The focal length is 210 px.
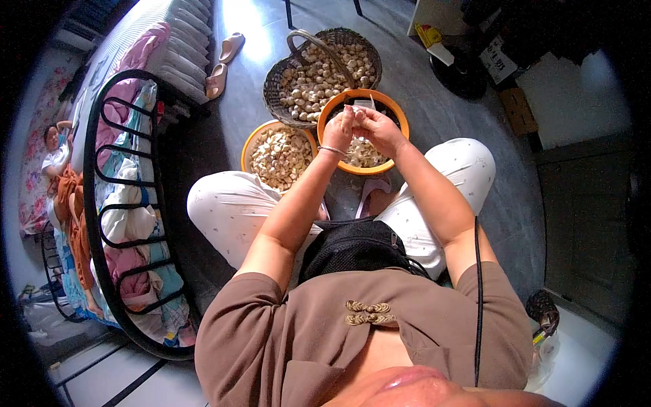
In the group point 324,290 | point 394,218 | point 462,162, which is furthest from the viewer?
point 394,218

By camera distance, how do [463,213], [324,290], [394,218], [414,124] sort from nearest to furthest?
[324,290] < [463,213] < [394,218] < [414,124]

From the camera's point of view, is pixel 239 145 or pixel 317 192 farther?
pixel 239 145

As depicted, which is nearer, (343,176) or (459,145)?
(459,145)

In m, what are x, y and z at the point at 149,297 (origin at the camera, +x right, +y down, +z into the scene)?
(-0.428, 0.214, 0.340)

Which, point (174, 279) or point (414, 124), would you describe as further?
point (414, 124)

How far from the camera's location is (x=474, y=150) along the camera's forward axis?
1.099 ft

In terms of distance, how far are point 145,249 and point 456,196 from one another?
731 millimetres

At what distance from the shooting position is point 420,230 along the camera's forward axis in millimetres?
414

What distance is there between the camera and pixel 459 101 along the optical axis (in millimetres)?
765

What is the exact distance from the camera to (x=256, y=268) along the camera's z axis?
0.288m

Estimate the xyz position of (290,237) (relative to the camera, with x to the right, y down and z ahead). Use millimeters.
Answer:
(-64, 50, 388)

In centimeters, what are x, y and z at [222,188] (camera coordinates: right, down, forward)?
(-20.9, -4.5, 38.9)

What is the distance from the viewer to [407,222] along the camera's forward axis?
0.428 meters

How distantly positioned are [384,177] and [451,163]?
47.1 centimetres

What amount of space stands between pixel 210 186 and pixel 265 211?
0.131m

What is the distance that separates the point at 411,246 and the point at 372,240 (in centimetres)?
10.9

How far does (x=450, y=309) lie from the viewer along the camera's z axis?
0.638ft

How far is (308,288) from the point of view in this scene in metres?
0.265

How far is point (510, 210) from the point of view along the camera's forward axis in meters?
0.775

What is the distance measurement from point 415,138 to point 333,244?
70.1cm

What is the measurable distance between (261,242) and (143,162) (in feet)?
1.612

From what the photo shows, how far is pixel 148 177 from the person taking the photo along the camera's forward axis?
44.4 cm
